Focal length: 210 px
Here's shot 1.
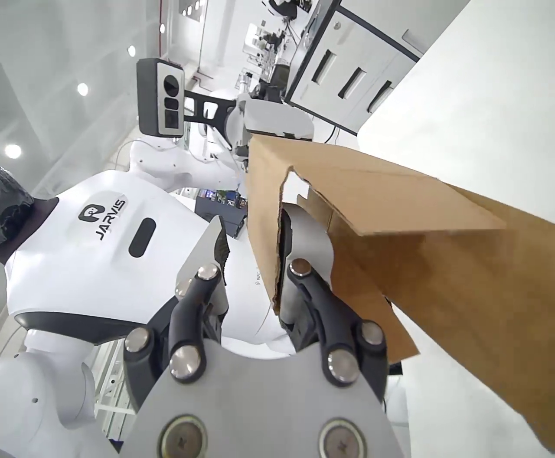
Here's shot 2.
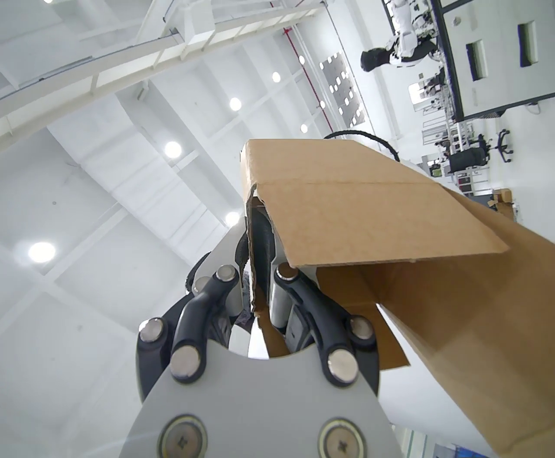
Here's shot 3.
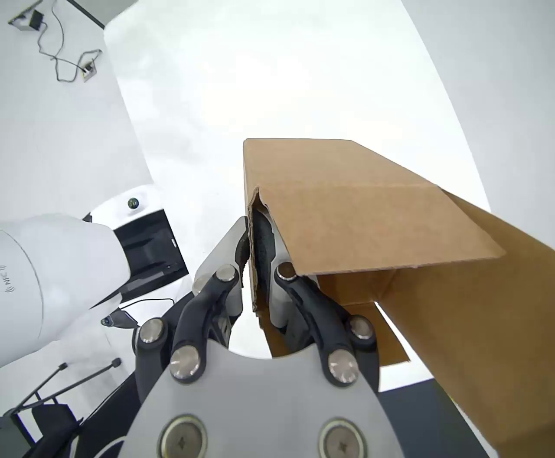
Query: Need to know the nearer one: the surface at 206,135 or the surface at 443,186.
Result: The surface at 443,186.
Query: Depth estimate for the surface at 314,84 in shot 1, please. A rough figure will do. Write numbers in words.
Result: Eighty-two centimetres.
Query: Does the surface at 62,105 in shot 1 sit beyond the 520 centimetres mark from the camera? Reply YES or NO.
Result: NO.
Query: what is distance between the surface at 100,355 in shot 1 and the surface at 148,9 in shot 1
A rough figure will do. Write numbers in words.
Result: Seven hundred fifteen centimetres.
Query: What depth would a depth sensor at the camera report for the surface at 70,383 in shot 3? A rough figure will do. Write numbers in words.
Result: One hundred forty-six centimetres.
